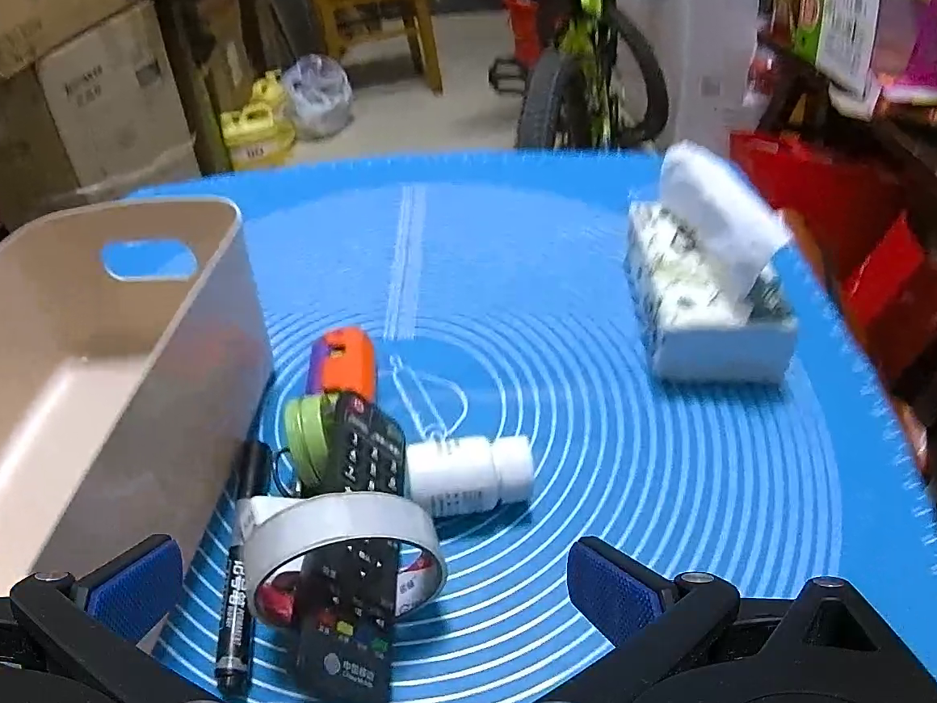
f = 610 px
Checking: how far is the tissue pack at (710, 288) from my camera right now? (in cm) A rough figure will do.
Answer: 31 centimetres
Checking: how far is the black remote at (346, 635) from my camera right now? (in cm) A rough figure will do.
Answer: 23 centimetres
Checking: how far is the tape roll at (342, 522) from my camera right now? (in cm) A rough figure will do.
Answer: 21 centimetres
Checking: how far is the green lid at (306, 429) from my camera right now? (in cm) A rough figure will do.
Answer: 30 centimetres
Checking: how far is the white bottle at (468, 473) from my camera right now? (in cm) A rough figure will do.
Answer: 28 centimetres
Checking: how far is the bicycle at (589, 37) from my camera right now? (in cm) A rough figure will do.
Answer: 85 centimetres
